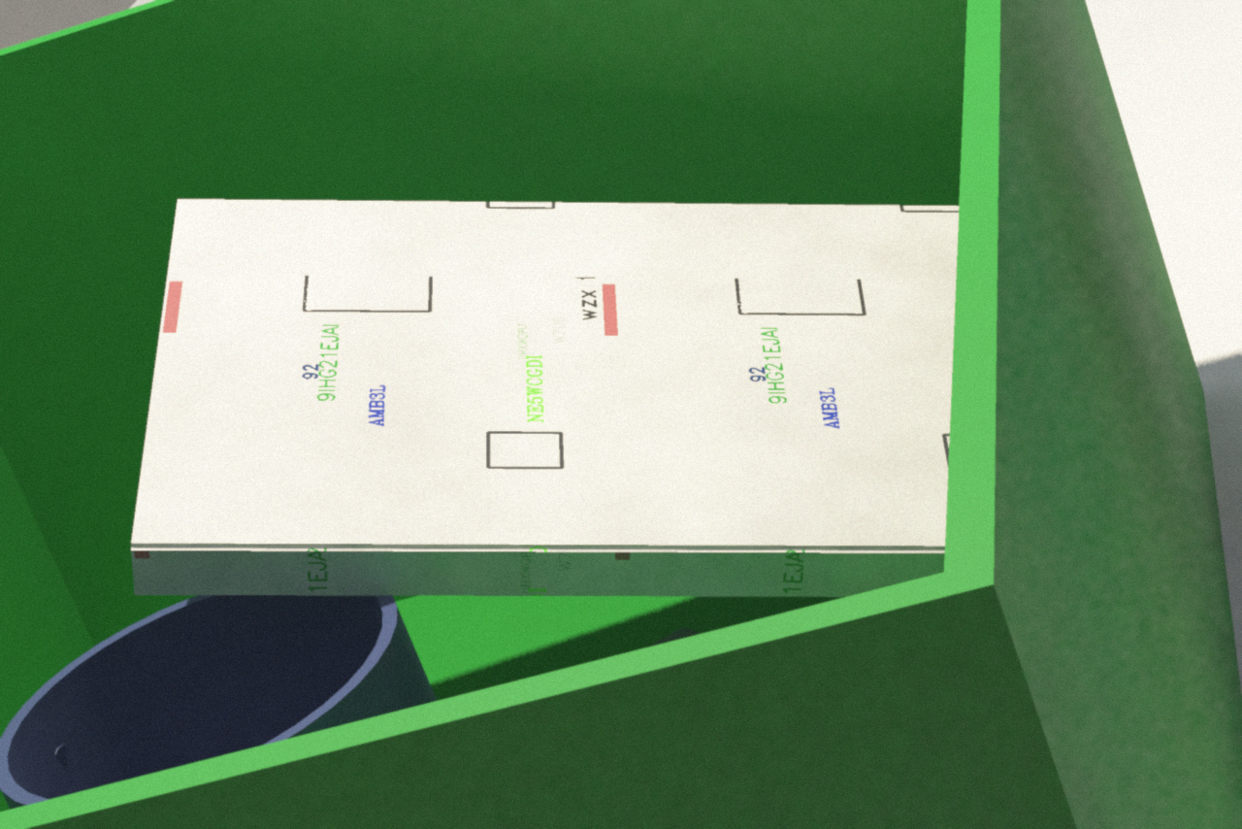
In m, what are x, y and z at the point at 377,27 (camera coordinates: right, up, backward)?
(-0.058, 0.092, -0.757)

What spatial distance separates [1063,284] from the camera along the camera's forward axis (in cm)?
52.1

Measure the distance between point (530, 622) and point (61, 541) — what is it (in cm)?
13.1

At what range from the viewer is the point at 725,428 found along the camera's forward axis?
0.66m

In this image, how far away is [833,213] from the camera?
72.2cm

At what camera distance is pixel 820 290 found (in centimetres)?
69.8

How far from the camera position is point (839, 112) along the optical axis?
2.471 feet

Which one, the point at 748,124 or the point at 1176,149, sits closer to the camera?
the point at 748,124

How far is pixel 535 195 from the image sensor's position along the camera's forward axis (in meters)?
0.77

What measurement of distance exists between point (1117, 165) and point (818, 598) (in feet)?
0.41

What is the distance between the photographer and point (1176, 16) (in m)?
1.03

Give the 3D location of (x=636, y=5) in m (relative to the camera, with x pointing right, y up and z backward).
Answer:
(0.004, 0.096, -0.747)

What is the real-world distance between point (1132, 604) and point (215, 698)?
243mm

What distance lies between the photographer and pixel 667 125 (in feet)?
2.49

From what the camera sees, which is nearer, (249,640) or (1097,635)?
(1097,635)

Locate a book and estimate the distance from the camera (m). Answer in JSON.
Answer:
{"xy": [548, 400], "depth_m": 0.663}

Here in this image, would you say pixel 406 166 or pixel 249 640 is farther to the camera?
pixel 406 166

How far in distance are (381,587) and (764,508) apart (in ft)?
0.26
